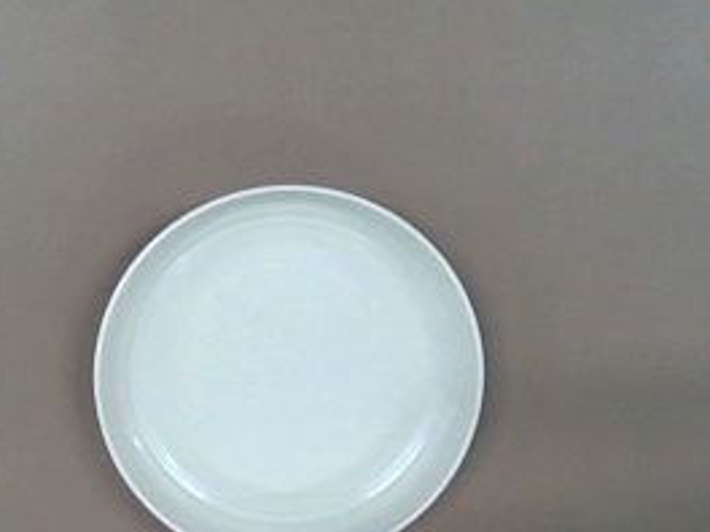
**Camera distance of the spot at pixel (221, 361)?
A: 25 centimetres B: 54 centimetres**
B

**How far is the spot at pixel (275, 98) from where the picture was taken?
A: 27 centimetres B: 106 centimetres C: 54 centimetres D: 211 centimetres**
C

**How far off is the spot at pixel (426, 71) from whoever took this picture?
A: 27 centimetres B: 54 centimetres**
B

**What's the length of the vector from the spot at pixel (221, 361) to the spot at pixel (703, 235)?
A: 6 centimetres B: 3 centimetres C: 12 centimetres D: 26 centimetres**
D

